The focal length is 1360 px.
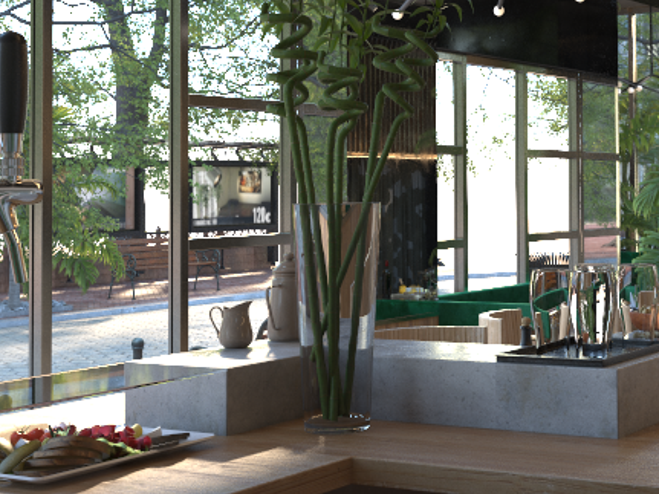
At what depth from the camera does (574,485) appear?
2572 mm

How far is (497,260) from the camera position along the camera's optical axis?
10762mm

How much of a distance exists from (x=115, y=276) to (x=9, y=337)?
0.73m

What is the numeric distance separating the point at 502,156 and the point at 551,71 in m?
1.06

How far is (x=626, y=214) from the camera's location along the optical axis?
11.7m

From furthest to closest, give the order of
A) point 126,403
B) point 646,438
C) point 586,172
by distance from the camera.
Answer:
1. point 586,172
2. point 126,403
3. point 646,438

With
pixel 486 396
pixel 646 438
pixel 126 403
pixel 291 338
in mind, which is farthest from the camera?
pixel 291 338

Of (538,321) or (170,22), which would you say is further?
(170,22)

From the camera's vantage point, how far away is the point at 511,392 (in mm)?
3101

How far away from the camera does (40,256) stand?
7031 millimetres

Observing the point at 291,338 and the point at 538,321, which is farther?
the point at 291,338

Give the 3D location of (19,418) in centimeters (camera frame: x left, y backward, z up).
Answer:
(65, -312, -36)

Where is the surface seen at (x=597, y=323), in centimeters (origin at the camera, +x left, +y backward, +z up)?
(-60, -302, -17)

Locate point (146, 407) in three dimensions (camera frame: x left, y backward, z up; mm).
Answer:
(416, -3325, -369)

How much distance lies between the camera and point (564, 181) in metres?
11.7

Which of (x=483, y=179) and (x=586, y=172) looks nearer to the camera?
(x=483, y=179)

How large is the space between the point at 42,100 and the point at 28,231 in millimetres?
650

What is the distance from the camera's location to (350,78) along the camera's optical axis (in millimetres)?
3051

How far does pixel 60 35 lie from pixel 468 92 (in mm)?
4016

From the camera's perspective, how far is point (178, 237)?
781cm

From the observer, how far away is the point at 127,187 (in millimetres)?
7552

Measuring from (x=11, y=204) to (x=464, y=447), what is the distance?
191 cm

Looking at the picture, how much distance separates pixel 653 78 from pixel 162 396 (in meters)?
9.67
